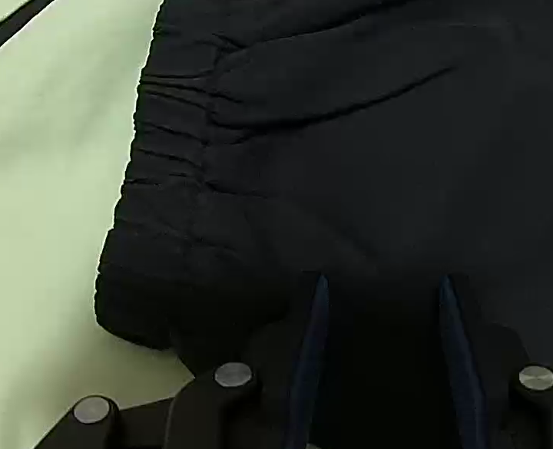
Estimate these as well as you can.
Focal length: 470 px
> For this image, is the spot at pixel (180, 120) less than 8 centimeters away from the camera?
No.
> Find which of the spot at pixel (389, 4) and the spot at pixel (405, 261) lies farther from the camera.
The spot at pixel (389, 4).
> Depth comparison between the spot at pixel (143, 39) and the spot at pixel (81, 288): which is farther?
The spot at pixel (143, 39).
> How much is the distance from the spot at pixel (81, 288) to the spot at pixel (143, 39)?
8.2 centimeters.
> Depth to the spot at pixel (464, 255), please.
11.0 centimeters.
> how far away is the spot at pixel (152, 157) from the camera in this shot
12.6 centimeters.
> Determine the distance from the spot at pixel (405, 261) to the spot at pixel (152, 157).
7.2 centimeters.
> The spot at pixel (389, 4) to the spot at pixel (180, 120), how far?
7.5 centimeters.
